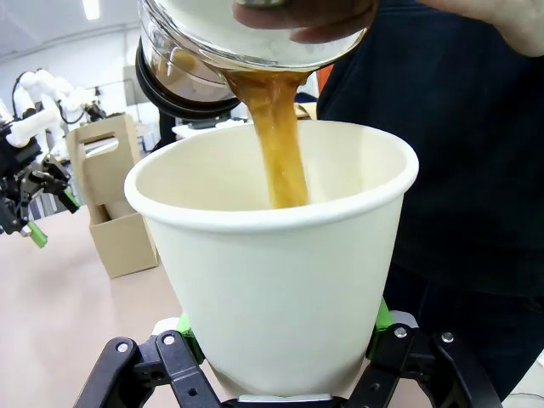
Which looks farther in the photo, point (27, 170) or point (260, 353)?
point (27, 170)

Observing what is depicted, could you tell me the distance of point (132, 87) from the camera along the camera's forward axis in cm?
505.9

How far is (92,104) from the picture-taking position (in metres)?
1.796

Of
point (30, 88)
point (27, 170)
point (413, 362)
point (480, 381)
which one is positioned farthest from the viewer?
point (30, 88)

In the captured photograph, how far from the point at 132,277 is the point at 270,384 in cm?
39.6

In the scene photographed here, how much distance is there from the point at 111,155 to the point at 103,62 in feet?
18.917

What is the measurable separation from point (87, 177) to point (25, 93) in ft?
5.598

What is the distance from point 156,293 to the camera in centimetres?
38.7

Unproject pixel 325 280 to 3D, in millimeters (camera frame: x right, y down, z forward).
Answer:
(12, 16, 68)

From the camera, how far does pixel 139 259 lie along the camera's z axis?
17.12 inches

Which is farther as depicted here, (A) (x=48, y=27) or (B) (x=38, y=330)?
(A) (x=48, y=27)

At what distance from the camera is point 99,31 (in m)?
4.408

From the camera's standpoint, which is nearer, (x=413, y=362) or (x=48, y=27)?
(x=413, y=362)

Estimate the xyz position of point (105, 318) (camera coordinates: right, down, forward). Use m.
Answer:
(-0.213, 0.138, 0.342)

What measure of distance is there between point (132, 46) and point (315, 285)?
6.281 meters

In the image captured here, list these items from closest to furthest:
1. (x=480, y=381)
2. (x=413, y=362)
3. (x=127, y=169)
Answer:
(x=480, y=381)
(x=413, y=362)
(x=127, y=169)

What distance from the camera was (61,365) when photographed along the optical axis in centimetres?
26.3

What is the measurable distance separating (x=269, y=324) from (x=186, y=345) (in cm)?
3.9

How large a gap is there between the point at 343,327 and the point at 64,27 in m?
5.613

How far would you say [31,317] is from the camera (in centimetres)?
33.4

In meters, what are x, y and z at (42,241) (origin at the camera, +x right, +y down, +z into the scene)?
(-0.313, 0.042, 0.341)

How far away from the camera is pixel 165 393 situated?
245 millimetres

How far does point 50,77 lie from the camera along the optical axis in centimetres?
157.2
